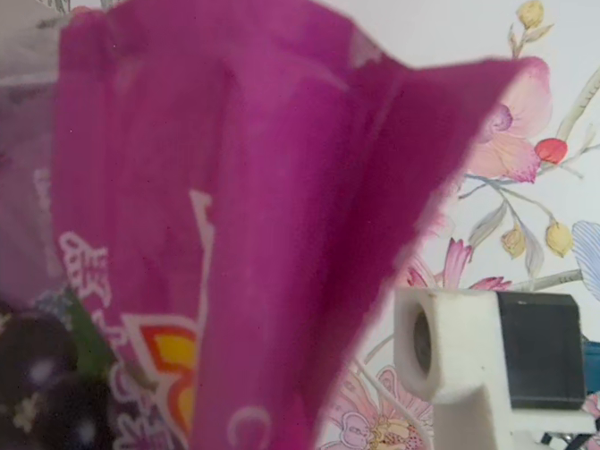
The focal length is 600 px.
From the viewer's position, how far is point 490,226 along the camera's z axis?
0.476 m

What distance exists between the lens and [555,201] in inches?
18.35

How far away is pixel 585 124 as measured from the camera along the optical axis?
0.450m

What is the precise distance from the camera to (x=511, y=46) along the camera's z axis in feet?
1.453

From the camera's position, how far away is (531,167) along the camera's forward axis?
46.2 cm

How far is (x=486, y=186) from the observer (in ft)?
1.542

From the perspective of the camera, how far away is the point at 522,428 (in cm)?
19.2

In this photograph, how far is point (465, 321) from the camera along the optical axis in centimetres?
18.9
